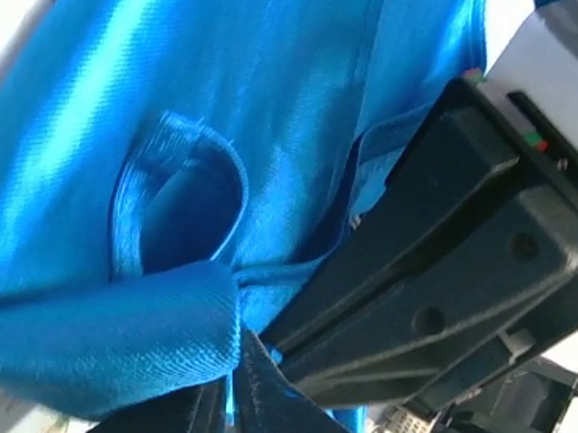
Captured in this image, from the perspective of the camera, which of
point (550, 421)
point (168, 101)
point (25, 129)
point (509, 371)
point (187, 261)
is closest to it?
point (25, 129)

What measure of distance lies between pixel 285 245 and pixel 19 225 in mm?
108

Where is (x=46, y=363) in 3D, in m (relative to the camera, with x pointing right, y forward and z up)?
(-0.039, 0.093, -0.023)

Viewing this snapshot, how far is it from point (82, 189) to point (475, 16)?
8.56 inches

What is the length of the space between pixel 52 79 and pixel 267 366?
0.061m

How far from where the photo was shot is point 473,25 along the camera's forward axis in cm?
27.8

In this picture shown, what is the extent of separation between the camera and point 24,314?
3.82 inches

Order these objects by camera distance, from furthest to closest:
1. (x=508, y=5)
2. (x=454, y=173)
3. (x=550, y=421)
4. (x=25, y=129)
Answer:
(x=550, y=421) > (x=508, y=5) > (x=454, y=173) > (x=25, y=129)

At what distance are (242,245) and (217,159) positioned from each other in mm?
40

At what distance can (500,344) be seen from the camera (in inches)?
7.59

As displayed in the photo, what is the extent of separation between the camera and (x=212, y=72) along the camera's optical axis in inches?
5.22

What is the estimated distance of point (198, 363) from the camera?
10.4cm

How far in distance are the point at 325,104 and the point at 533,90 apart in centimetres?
5.6

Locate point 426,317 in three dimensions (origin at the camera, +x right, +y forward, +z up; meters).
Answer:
(0.038, 0.174, -0.028)

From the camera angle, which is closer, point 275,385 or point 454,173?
point 275,385

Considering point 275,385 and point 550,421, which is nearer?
point 275,385

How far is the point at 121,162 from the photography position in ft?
0.384

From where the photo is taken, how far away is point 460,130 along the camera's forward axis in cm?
16.7

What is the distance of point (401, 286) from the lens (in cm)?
17.9

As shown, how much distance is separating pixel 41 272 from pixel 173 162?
0.037 m

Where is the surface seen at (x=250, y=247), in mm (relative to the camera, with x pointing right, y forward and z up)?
(-11, 179, -9)

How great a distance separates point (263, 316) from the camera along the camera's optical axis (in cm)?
19.5

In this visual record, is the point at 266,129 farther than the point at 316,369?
No
